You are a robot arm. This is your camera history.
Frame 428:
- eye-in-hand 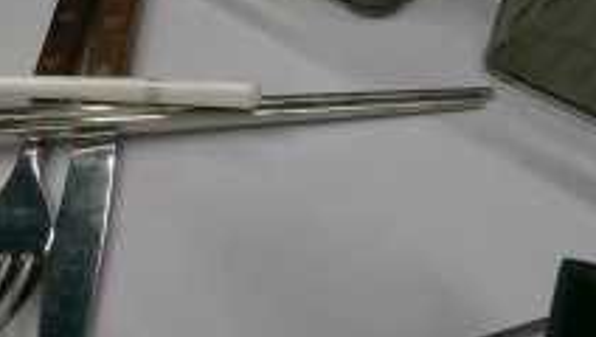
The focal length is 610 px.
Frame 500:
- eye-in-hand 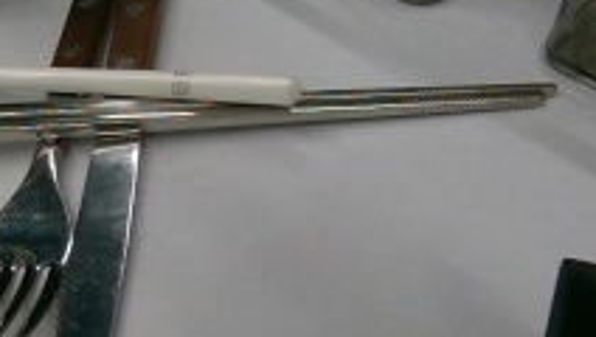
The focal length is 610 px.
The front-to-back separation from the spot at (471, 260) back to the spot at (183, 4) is 7.0 cm.
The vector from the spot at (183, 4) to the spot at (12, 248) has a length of 11.6 cm.
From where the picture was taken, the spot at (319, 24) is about 21.6 cm away.
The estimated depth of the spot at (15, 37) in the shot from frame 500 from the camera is 21.1 cm.
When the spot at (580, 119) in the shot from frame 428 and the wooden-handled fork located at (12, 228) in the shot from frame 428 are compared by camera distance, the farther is the spot at (580, 119) in the shot from frame 428.
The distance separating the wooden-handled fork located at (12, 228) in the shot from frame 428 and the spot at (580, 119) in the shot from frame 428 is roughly 17.2 cm.
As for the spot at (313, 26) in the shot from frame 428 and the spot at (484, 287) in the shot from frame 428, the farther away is the spot at (313, 26) in the shot from frame 428.
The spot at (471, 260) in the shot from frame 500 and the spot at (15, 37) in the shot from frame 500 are 16.8 cm apart.
